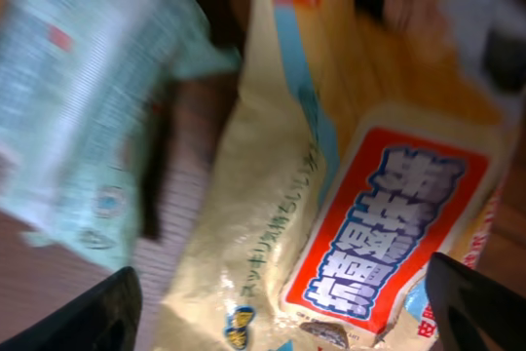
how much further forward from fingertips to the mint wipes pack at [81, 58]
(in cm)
About 3.5 centimetres.
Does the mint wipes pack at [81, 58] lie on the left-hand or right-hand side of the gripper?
Left, I think.
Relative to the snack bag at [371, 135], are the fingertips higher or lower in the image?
The fingertips are lower in the image.
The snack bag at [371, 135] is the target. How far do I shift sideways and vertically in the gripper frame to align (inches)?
The gripper should go 1.1 inches right and 1.7 inches up.
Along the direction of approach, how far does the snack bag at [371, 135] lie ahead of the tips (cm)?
1.4 centimetres more.
